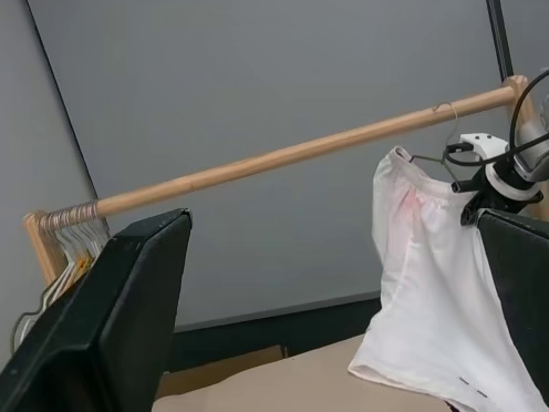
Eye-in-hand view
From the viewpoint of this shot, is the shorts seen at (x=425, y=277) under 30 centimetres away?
No
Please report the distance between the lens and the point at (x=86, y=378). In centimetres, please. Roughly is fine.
The camera sees the point at (x=86, y=378) at a depth of 6 centimetres.
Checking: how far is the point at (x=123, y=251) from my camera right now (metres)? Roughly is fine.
From the viewpoint of this photo, the point at (x=123, y=251) is 0.08 metres away.
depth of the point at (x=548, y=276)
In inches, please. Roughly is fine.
In this image, the depth of the point at (x=548, y=276) is roughly 3 inches.
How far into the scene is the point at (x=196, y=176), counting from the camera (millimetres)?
The camera sees the point at (x=196, y=176) at a depth of 661 millimetres.
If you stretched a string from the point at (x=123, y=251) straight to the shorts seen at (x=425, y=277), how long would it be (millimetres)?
The shorts seen at (x=425, y=277) lies at a distance from the point at (x=123, y=251) of about 560 millimetres.
